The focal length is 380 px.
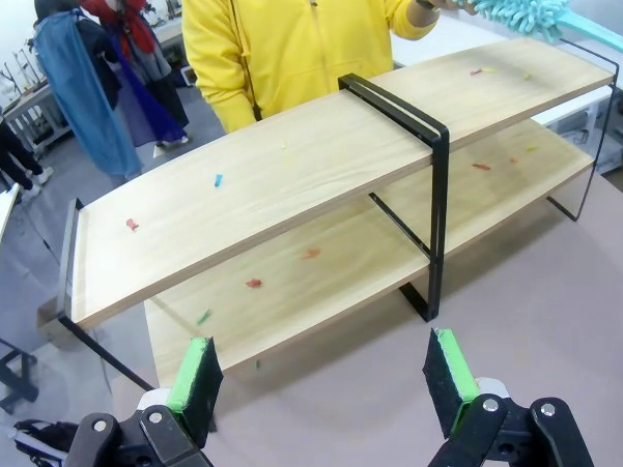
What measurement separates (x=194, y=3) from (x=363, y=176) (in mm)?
592

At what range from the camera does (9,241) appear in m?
2.507

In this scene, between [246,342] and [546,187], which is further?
[546,187]

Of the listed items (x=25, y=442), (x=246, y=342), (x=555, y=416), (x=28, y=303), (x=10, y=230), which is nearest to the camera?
(x=555, y=416)

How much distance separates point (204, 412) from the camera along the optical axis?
11.4 cm

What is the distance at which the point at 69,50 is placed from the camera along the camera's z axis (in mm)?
1779

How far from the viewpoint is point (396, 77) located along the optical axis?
1.591ft

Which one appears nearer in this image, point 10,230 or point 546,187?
point 546,187

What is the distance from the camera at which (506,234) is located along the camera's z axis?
681 millimetres

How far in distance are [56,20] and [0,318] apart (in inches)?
77.37

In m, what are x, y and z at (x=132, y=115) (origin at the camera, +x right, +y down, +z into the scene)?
(-1.297, -0.860, 2.428)

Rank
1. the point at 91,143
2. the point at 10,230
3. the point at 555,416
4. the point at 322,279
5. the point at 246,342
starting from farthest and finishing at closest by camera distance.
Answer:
the point at 10,230 → the point at 91,143 → the point at 322,279 → the point at 246,342 → the point at 555,416

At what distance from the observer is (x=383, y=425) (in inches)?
19.69

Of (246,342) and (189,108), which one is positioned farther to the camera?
(189,108)

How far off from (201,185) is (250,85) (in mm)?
527

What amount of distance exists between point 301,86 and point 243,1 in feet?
0.768

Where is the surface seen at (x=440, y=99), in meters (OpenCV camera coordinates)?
(0.158, -0.165, 0.426)

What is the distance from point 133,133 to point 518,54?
8.597 ft

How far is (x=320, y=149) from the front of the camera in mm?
400

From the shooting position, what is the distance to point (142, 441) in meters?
0.086

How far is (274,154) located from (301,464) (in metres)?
0.434

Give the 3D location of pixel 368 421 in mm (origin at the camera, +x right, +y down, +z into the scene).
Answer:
(85, 281, 509)

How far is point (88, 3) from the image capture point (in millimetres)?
1859
